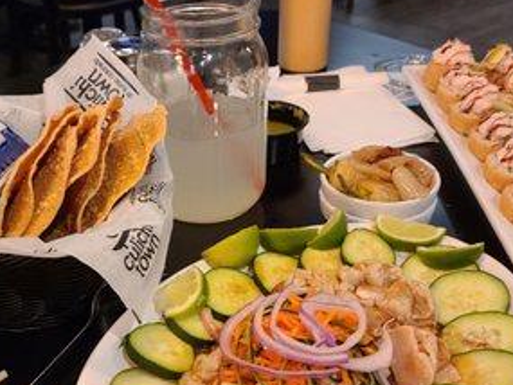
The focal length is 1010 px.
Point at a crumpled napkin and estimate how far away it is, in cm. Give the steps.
Position in the image: (350, 112)
Opposite edges: (267, 90), (434, 134)
Size in pixels = sqrt((434 - 267)^2 + (134 - 90)^2) = 173 px
Actual size ≈ 16.1 cm
Distance = focal length * actual size / size in pixels = 1010 * 16.1 / 173 = 94.0 cm
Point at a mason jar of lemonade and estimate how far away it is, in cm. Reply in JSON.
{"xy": [227, 81], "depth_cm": 78.8}
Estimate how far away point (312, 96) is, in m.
0.970
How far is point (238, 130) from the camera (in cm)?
78.1
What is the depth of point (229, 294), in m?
0.688
